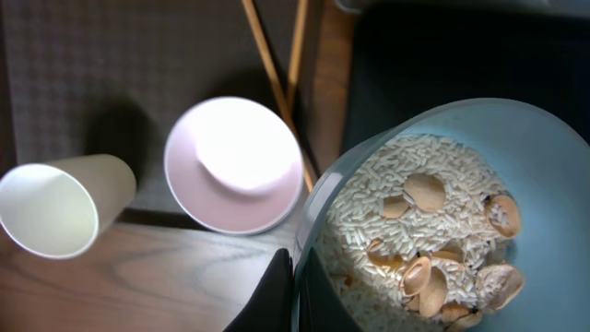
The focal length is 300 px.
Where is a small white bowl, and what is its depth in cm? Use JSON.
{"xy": [232, 153], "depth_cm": 29.9}
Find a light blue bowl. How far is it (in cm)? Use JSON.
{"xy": [533, 148], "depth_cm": 11.6}
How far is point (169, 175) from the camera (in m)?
0.259
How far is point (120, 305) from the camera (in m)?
0.346
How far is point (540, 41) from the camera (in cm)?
27.8
